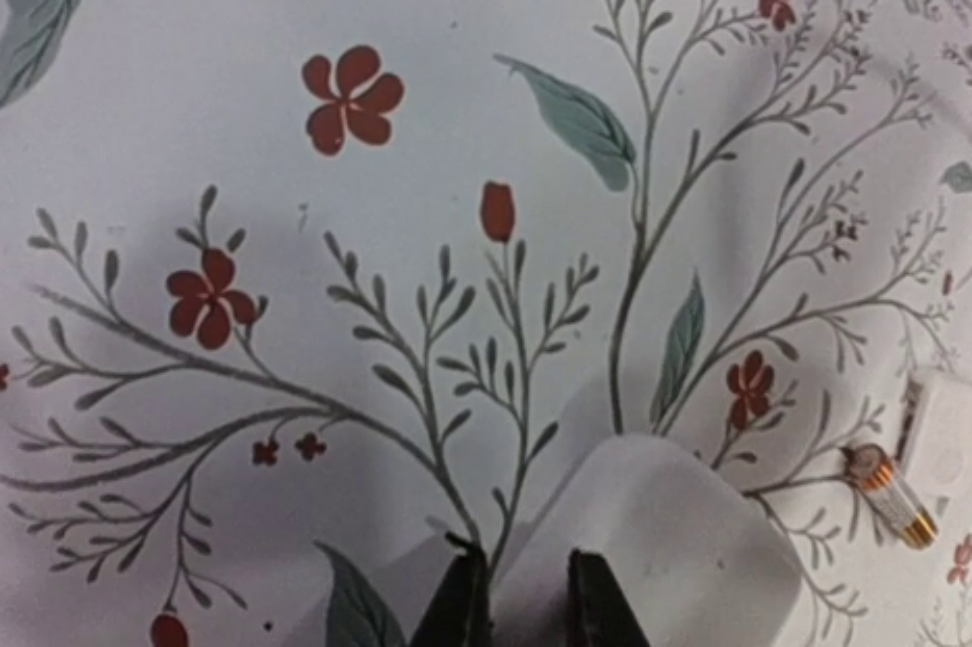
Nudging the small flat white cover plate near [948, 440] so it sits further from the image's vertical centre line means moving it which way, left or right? right
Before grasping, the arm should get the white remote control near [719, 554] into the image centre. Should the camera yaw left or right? right
